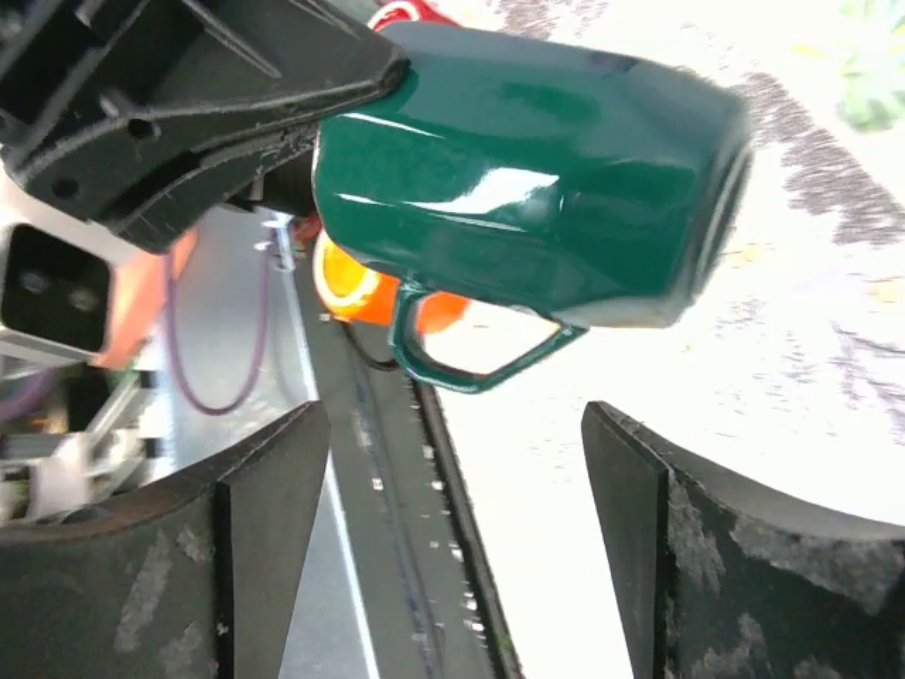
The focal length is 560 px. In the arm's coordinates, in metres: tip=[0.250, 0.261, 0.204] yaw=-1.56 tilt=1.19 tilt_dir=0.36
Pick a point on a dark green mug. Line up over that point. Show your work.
Dark green mug: pixel (557, 183)
Spot straight below the gripper: (692, 432)
Error right in the image ~ 0.037 m, after correcting for the viewing angle (in raw pixels, the point is left of the landing spot)
Error up in the image ~ 0.055 m
Image right, in the arm's axes = (cos(yaw), sin(yaw)) = (cos(-1.56), sin(-1.56)) = (0.011, -1.000)
Image up, in the arm's axes = (-sin(yaw), cos(yaw)) = (1.000, 0.011)
Move = error right * image right + error up * image up = 0.037 * (0.011, -1.000) + 0.055 * (1.000, 0.011) = (0.055, -0.036) m
New position = tip + move = (0.250, 0.261) + (0.055, -0.036) = (0.305, 0.225) m
Length of the move = sqrt(0.055**2 + (-0.036)**2) = 0.066 m
Lined up before moving (within 0.02 m)? 0.066 >= 0.02, so no
